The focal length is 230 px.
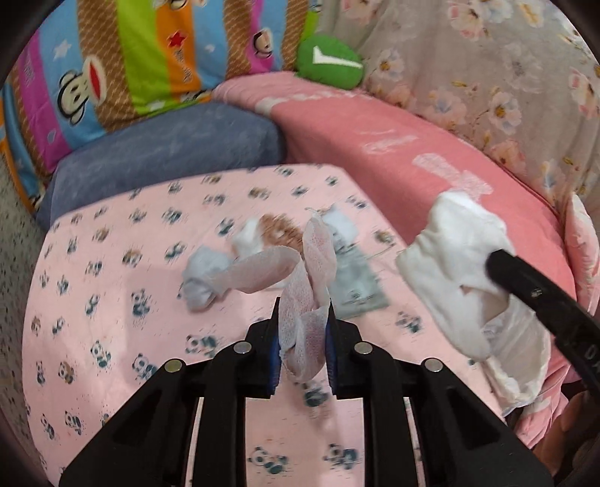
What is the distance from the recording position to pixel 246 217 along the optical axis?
0.33 meters

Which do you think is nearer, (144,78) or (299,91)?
(144,78)

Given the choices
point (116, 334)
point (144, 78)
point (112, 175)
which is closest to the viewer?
point (116, 334)

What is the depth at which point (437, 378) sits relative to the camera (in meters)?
0.06

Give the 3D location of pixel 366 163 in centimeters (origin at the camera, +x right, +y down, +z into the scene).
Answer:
(13.2, -17.9, 47.0)

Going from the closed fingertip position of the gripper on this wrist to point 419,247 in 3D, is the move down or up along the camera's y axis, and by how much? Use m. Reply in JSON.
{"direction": "up", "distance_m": 0.034}

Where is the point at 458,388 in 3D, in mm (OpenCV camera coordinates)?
(48, 45, 50)

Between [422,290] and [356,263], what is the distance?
181 millimetres

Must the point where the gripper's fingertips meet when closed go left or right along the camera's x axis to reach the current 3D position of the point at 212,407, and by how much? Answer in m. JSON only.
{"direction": "left", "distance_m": 0.026}

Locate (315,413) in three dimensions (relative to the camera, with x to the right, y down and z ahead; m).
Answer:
(0.010, 0.163, 0.181)

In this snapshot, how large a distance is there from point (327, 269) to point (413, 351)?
0.20 m

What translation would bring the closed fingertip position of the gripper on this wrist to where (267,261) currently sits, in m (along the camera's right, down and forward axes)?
(-0.025, -0.024, 0.023)

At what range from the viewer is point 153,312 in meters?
0.21

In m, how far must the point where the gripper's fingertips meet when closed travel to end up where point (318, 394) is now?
0.13

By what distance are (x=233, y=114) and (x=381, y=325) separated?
738mm

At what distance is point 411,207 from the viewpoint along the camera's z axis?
1.430 feet

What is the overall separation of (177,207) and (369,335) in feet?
1.09

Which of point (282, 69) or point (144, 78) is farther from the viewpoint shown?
point (282, 69)

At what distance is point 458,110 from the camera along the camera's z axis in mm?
702

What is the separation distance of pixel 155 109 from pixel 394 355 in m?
0.97

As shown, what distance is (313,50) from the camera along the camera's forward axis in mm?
819

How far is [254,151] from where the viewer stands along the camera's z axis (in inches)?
24.31

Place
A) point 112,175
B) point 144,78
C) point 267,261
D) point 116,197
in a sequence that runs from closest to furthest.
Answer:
point 267,261, point 116,197, point 112,175, point 144,78

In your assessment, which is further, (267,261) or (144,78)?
(144,78)

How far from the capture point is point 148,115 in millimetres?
593

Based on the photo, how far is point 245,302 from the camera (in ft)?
0.81

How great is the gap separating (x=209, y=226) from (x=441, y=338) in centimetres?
35.7
